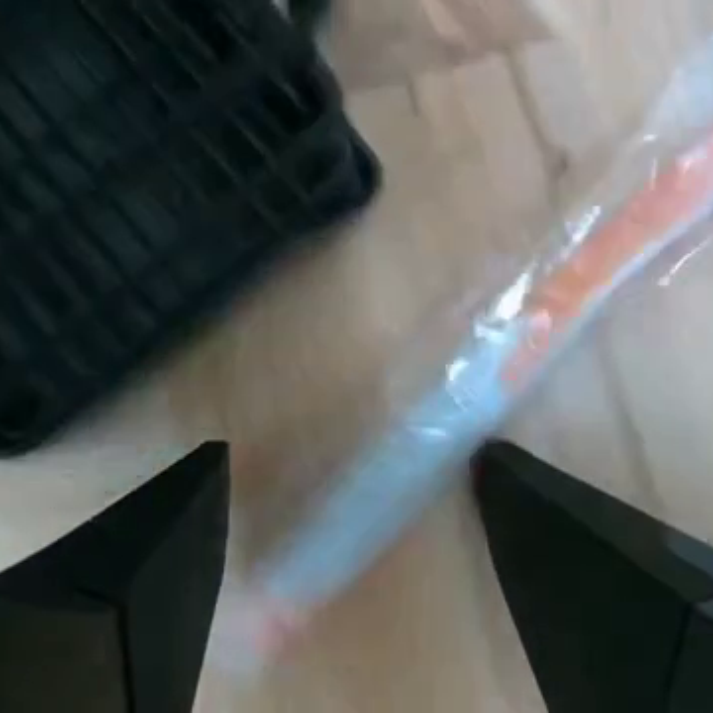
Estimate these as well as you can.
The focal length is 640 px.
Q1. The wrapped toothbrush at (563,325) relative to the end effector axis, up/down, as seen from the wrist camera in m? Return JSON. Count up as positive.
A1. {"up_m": 0.022}

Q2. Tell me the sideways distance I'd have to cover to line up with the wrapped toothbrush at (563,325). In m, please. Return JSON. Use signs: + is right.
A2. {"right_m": 0.036}

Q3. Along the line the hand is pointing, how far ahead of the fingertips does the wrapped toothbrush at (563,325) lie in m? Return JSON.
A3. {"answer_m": 0.009}

